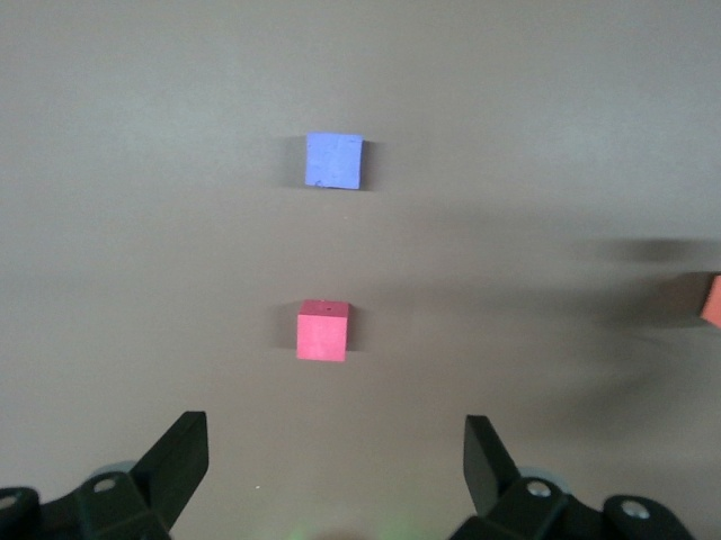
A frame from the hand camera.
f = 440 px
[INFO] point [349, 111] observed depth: 21 in
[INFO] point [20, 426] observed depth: 25 in
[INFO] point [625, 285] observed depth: 23 in
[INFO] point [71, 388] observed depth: 24 in
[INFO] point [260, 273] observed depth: 23 in
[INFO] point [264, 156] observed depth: 21 in
